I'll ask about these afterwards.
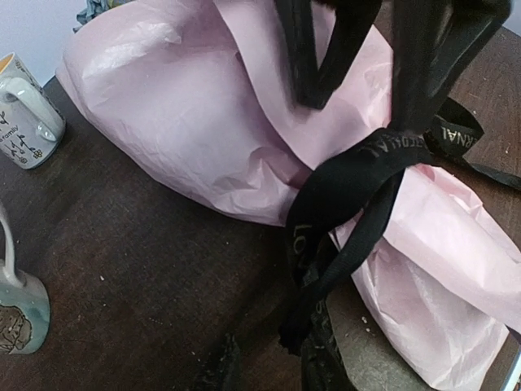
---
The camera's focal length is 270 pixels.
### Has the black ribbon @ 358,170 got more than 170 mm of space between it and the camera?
No.

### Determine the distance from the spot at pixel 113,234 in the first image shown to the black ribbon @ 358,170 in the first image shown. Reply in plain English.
~191 mm

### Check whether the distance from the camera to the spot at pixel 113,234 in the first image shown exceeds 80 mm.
Yes.

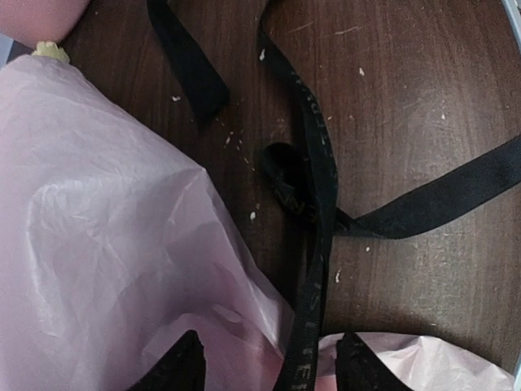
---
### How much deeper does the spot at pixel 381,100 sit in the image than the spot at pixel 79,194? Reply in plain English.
About 45 mm further away.

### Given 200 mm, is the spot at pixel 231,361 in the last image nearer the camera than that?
Yes.

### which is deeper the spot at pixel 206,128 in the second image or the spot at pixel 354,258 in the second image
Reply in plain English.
My answer is the spot at pixel 206,128 in the second image.

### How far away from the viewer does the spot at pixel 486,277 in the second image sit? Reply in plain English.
Maybe 122 mm.

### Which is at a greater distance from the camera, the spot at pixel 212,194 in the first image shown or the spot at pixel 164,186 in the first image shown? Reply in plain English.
I think the spot at pixel 164,186 in the first image shown.

